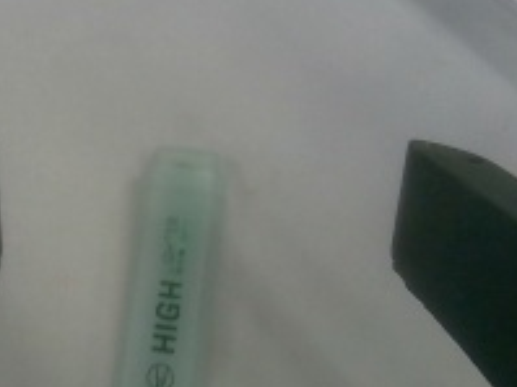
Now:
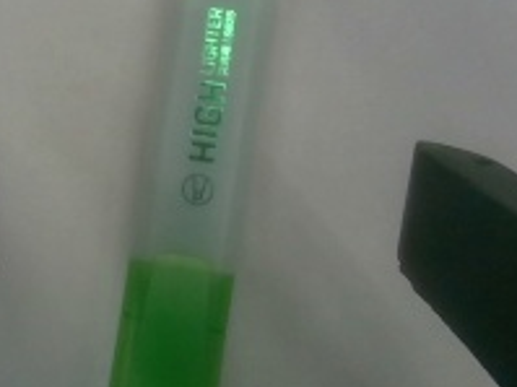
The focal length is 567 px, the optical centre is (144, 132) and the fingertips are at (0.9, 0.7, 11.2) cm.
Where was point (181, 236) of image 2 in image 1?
out of view
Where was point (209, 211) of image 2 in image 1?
out of view
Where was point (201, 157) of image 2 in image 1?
[162, 348]
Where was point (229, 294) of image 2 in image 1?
out of view
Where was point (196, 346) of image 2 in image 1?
out of view
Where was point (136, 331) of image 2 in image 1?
out of view
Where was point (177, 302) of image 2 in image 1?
out of view
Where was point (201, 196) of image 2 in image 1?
[163, 383]
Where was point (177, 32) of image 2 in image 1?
[142, 235]
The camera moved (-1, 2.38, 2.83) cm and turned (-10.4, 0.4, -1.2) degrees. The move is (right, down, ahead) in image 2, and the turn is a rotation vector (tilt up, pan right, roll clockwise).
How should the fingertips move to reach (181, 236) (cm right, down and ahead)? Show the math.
Match in image 1: out of view, so can't triangulate
Estimated depth ~ 12.8 cm
Right of the camera = (x - centre x) * depth / focal length = (181 - 144) * 12.8 / 567 = 0.8 cm
Down from the camera = (y - centre y) * depth / focal length = (236 - 132) * 12.8 / 567 = 2.3 cm
Offset = (right, down, depth) - fingertips = (0.8, 2.3, 12.8) - (0.9, 0.7, 11.2) = (-0.1, 1.6, 1.6) cm
Would closing now pinch that exact spot? no
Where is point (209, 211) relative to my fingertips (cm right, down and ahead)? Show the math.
Match in image 1: out of view, so can't triangulate
Estimated depth ~ 12.9 cm
Right of the camera = (x - centre x) * depth / focal length = (209 - 144) * 12.9 / 567 = 1.5 cm
Down from the camera = (y - centre y) * depth / focal length = (211 - 132) * 12.9 / 567 = 1.8 cm
Offset = (right, down, depth) - fingertips = (1.5, 1.8, 12.9) - (0.9, 0.7, 11.2) = (0.6, 1.1, 1.7) cm
Would closing now pinch that exact spot? maybe
